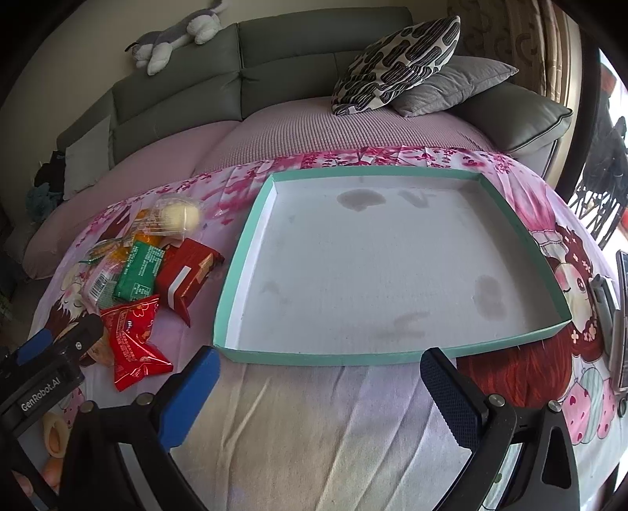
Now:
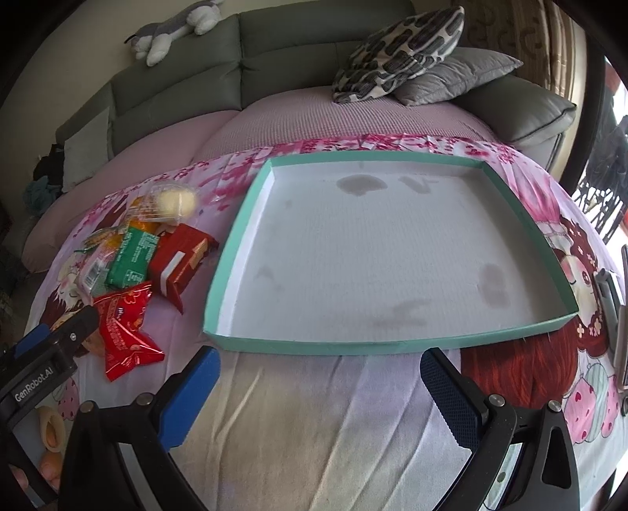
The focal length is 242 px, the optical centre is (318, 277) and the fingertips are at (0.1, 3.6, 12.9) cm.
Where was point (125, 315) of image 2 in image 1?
[133, 328]
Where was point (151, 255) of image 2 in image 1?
[158, 268]
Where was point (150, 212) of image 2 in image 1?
[156, 226]
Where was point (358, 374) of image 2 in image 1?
[360, 383]
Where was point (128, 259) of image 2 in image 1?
[135, 273]
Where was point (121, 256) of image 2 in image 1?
[128, 270]
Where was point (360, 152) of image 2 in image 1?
[360, 166]
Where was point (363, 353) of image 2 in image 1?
[365, 364]
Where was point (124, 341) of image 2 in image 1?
[134, 353]
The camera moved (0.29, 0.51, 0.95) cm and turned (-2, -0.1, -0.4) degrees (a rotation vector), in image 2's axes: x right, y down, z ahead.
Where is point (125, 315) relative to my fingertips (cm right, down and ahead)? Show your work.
Match in image 1: (133, 328)
Lens distortion: too large to triangulate
Estimated depth ≈ 15.3 cm
Right of the camera ≈ -16.2 cm
Down from the camera ≈ 3.2 cm
From the fingertips = (right, down, depth) − fingertips = (-16.2, 3.2, 15.3) − (0.1, 3.6, 12.9) = (-16.3, -0.4, 2.4) cm
Between the fingers? no
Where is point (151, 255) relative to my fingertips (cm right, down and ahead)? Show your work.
Match in image 1: (158, 268)
Lens distortion: too large to triangulate
Estimated depth ≈ 20.8 cm
Right of the camera ≈ -17.4 cm
Down from the camera ≈ -2.3 cm
From the fingertips = (right, down, depth) − fingertips = (-17.4, -2.3, 20.8) − (0.1, 3.6, 12.9) = (-17.5, -5.9, 7.9) cm
Between the fingers? no
